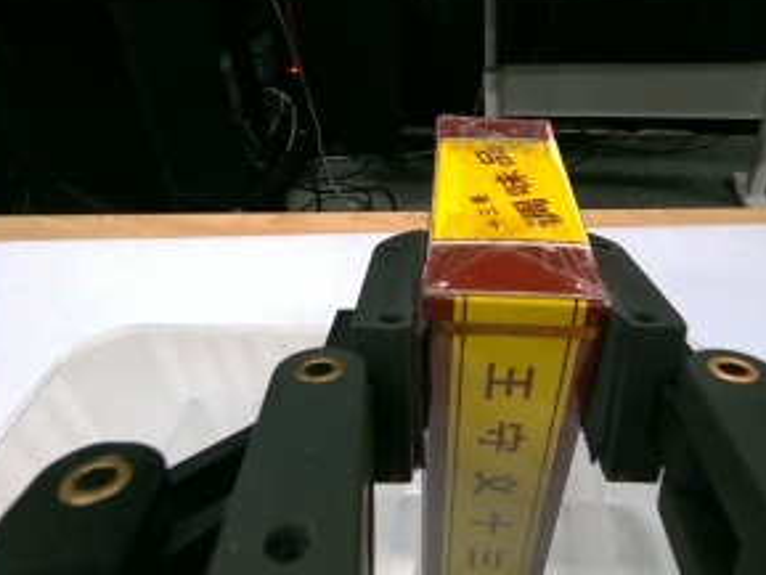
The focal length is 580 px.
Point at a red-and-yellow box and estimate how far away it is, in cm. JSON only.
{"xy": [515, 295], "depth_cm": 7.8}
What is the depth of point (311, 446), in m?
0.06
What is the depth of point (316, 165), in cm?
201.1
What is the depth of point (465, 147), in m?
0.12
